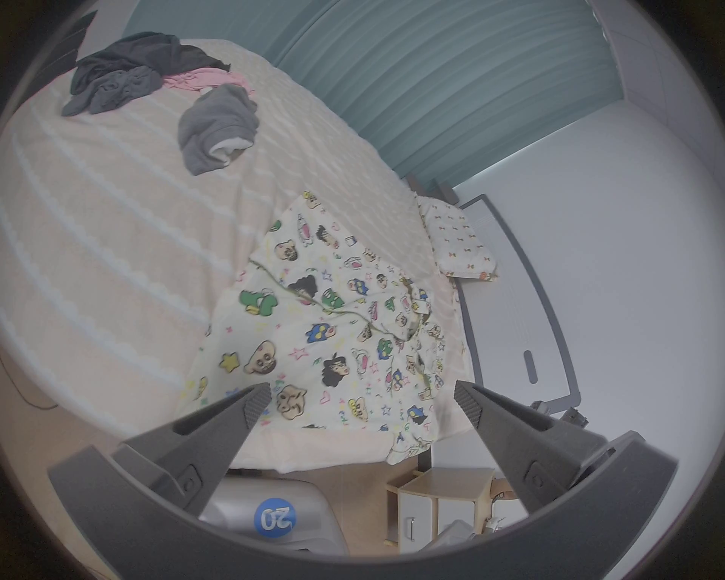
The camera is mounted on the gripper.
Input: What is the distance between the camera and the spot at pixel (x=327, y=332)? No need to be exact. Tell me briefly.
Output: 0.31 metres, roughly.
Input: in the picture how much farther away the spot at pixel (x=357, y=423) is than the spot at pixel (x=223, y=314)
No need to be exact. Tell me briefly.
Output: by 0.08 metres
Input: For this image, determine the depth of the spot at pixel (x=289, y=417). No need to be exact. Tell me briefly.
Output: Approximately 0.22 metres.
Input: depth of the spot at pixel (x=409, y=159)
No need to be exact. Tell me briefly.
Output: 1.37 metres from the camera.
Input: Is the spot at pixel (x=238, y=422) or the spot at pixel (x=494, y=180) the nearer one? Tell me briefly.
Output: The spot at pixel (x=238, y=422) sits closer.
